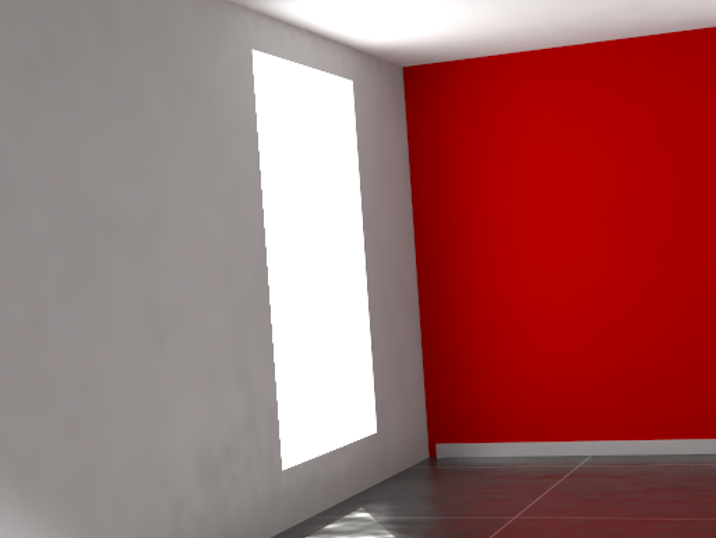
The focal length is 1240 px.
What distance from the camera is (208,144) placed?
573cm

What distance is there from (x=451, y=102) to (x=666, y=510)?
3263mm

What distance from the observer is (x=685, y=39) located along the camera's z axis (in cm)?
755

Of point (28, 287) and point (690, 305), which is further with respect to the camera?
point (690, 305)

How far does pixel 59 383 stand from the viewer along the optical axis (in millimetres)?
4564

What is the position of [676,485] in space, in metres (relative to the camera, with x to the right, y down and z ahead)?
(1.72, 1.17, 6.58)

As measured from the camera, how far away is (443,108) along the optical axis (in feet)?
26.7

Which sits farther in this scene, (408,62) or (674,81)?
(408,62)

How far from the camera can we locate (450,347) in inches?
321

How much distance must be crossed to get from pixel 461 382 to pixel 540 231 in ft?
3.70

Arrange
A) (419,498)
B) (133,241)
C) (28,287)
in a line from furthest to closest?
(419,498) > (133,241) > (28,287)

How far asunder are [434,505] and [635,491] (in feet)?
3.53

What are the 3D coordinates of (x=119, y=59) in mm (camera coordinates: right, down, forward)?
(-964, -845, 5095)

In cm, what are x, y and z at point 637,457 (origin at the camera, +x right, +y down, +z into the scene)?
(174, 117, 759)

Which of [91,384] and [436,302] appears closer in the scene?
[91,384]

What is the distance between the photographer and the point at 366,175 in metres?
7.52

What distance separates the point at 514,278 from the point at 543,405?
0.84m

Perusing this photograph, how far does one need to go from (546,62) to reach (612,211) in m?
1.04

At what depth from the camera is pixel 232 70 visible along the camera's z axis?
6.00 m

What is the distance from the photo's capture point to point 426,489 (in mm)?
7022

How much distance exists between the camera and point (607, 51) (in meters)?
7.73

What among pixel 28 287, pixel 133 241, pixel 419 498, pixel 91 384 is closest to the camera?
pixel 28 287

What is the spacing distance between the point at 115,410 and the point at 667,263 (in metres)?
4.01
